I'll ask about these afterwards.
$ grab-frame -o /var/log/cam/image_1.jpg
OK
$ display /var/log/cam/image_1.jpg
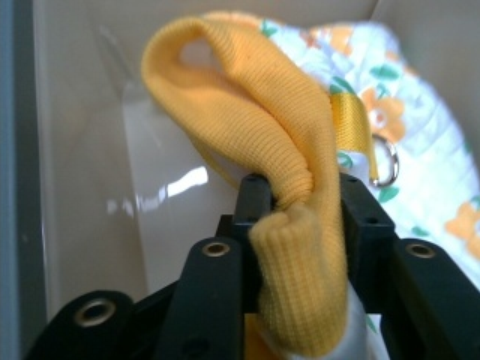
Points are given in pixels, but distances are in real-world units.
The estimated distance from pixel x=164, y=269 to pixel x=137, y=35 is 0.13 meters.
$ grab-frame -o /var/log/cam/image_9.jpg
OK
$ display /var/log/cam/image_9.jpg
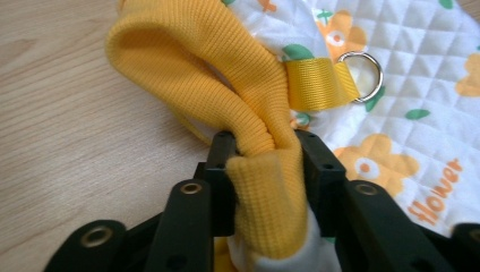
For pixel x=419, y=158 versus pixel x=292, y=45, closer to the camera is pixel x=292, y=45.
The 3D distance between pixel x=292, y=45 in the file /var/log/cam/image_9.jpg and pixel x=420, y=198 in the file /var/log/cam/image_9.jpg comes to 0.09 meters.
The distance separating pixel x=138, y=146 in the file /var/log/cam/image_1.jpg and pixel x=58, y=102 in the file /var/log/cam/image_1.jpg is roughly 0.07 meters.
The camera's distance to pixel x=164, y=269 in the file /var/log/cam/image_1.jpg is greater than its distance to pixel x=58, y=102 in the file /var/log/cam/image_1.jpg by 0.04 meters.
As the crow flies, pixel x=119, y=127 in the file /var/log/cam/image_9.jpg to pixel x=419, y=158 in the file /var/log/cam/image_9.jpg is 0.14 meters.
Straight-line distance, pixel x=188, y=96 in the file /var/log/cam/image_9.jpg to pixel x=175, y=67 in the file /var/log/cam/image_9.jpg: 0.01 meters.
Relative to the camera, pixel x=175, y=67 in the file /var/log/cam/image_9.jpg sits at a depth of 0.08 meters.
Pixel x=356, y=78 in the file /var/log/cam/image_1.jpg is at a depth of 0.15 meters.
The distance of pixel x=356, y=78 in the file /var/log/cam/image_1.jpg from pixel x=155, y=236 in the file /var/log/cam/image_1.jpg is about 0.13 meters.
